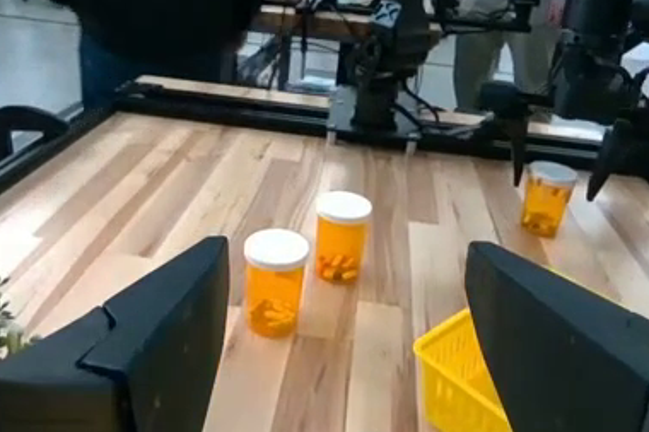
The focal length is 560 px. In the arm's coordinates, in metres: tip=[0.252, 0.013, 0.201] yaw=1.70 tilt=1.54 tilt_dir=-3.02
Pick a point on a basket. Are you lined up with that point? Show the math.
Basket: at (463, 410)
Where the gripper would land if lowered straight down: below the image
Gap right in the image: about 0.090 m
Gap up in the image: about 0.139 m
Image right, in the arm's axes = (cos(yaw), sin(yaw)) = (cos(1.70), sin(1.70)) = (-0.129, 0.992)
Image up, in the arm's axes = (-sin(yaw), cos(yaw)) = (-0.992, -0.129)
Move = gap right * image right + gap up * image up = 0.090 * (-0.129, 0.992) + 0.139 * (-0.992, -0.129) = (-0.149, 0.071) m
New position = tip + move = (0.252, 0.013) + (-0.149, 0.071) = (0.103, 0.084) m
Distance to move = sqrt((-0.149)^2 + 0.071^2) = 0.165 m
Lined up (within 0.02 m)? 0.165 >= 0.02, so no
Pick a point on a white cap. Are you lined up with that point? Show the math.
White cap: at (277, 248)
Where the gripper would land if lowered straight down: below the image
Gap right in the image: about -0.020 m
Gap up in the image: about 0.241 m
Image right, in the arm's axes = (cos(yaw), sin(yaw)) = (cos(1.70), sin(1.70)) = (-0.129, 0.992)
Image up, in the arm's axes = (-sin(yaw), cos(yaw)) = (-0.992, -0.129)
Move = gap right * image right + gap up * image up = -0.020 * (-0.129, 0.992) + 0.241 * (-0.992, -0.129) = (-0.236, -0.051) m
New position = tip + move = (0.252, 0.013) + (-0.236, -0.051) = (0.016, -0.038) m
Distance to move = sqrt((-0.236)^2 + (-0.051)^2) = 0.241 m
Lined up (within 0.02 m)? 0.241 >= 0.02, so no
